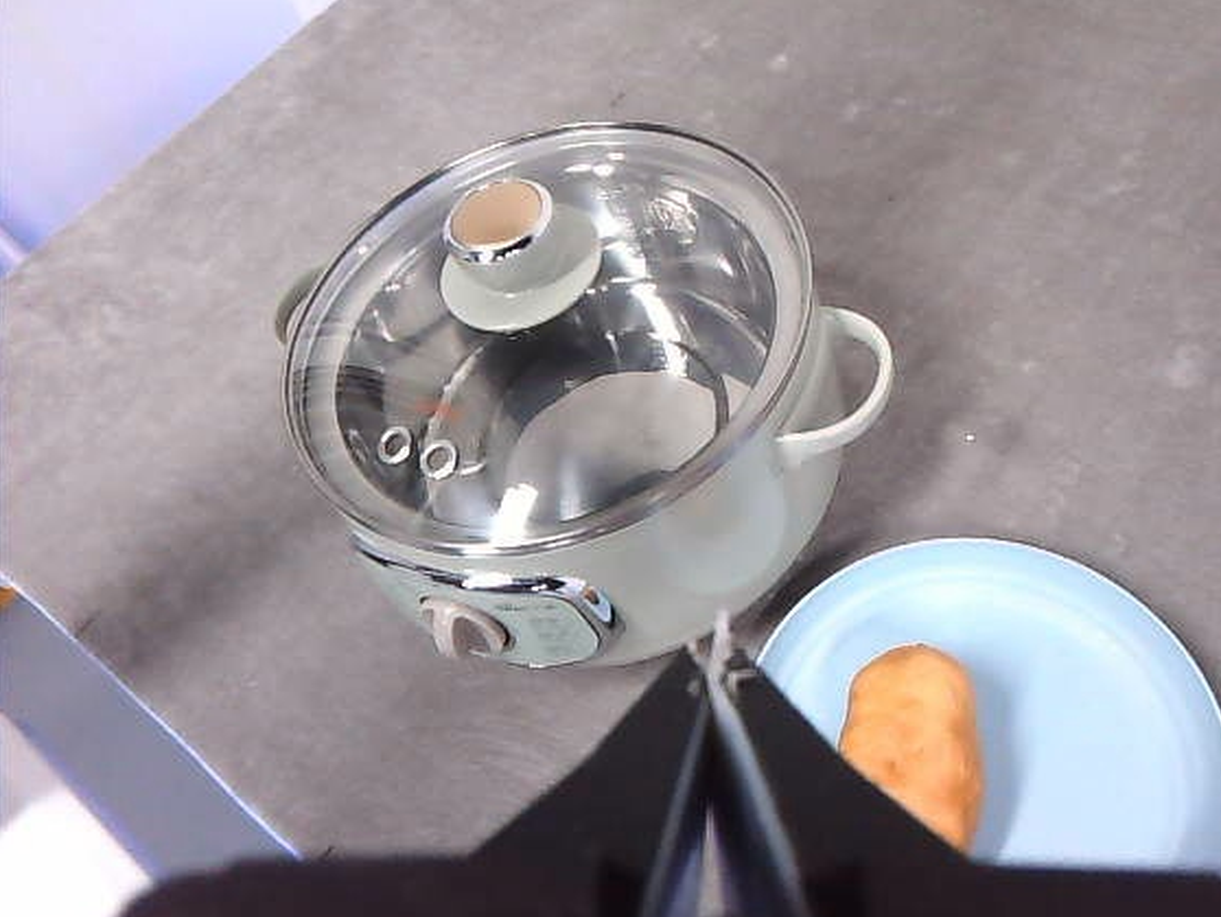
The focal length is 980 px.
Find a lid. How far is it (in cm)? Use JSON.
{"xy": [624, 355], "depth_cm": 54.8}
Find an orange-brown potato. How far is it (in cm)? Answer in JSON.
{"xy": [911, 727], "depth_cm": 39.0}
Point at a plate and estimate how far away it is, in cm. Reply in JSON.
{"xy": [1101, 727], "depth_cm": 42.4}
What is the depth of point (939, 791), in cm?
37.8
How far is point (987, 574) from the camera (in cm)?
46.0
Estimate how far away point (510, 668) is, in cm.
50.4
